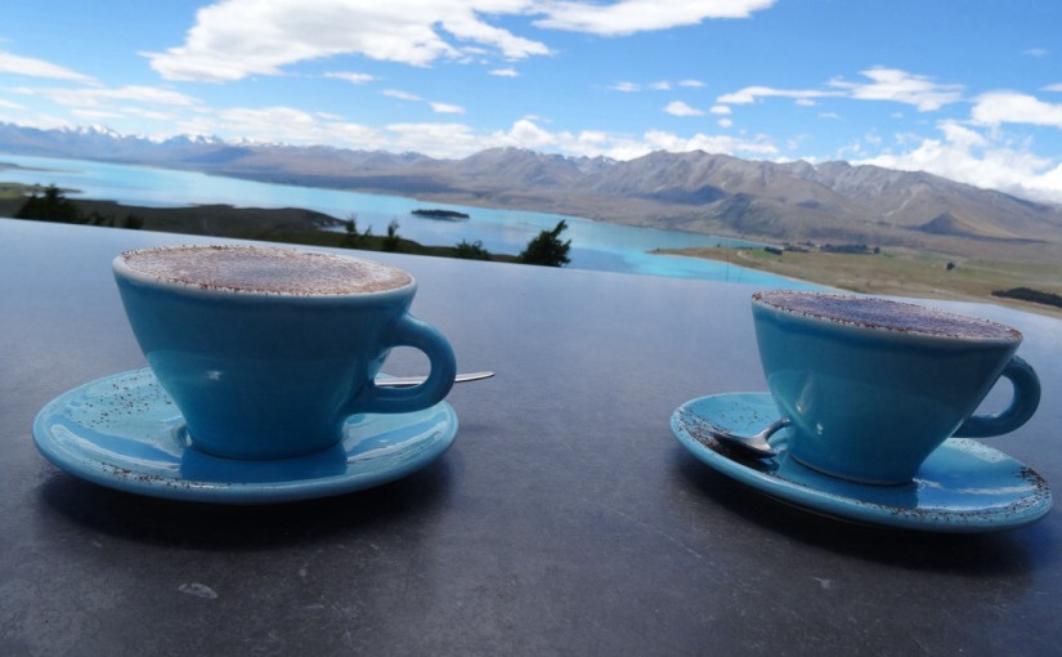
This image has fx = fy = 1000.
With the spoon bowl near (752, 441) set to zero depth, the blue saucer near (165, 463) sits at -2.8 inches.
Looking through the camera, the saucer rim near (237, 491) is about 13.3 inches away.
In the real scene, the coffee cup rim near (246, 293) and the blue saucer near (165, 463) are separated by 3.0 inches, point to point.
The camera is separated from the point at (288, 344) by 14.3 inches.
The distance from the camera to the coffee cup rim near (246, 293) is 13.8 inches.
